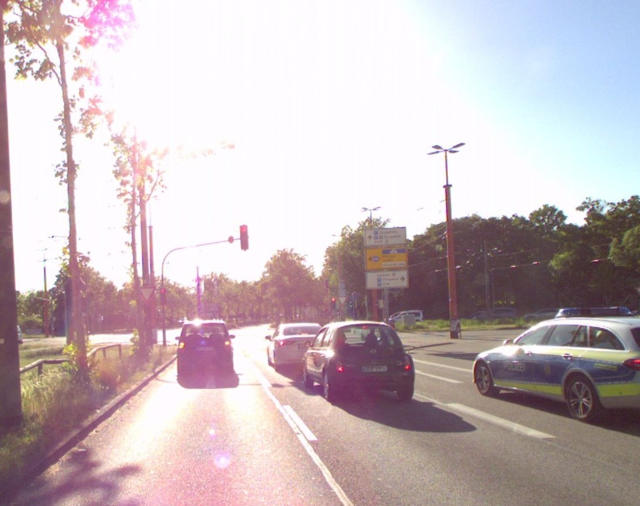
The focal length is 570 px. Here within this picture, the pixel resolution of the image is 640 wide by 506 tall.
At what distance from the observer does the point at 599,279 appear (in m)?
77.8

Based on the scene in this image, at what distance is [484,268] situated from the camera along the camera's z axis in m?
76.3

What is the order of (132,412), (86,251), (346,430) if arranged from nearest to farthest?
1. (346,430)
2. (132,412)
3. (86,251)

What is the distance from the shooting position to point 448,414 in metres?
9.45

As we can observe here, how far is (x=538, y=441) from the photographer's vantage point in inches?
296

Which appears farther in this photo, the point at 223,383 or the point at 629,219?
the point at 629,219

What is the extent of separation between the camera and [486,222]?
7967 cm

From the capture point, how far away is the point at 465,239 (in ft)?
258

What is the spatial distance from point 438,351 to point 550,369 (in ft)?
53.9

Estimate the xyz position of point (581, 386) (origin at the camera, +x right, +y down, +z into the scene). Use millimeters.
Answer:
(3638, 1956, 9053)

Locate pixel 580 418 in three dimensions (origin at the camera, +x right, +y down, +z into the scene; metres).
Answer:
(3.70, 2.44, 9.14)

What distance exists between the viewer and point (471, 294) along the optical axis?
8012 cm

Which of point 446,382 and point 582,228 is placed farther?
point 582,228

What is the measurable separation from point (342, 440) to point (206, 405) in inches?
140

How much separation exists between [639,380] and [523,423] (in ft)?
4.94

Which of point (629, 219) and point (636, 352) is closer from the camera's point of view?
point (636, 352)

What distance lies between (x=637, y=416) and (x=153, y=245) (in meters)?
43.5

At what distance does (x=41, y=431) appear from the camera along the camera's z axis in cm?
654

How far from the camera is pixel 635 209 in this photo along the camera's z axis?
260 feet

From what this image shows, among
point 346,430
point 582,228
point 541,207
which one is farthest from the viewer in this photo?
point 541,207

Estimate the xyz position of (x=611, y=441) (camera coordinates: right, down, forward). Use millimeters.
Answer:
(3389, 2280, 7537)

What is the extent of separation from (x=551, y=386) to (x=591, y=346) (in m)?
0.94

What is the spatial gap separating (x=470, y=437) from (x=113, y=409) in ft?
18.4
